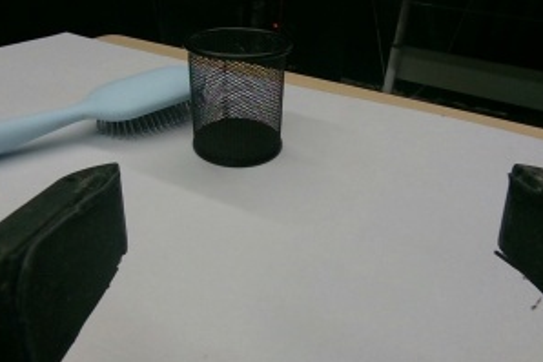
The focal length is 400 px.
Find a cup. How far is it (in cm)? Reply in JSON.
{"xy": [237, 57], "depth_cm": 28.9}
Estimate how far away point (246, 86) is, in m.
0.306
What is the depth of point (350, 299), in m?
0.231
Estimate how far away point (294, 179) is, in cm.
33.1
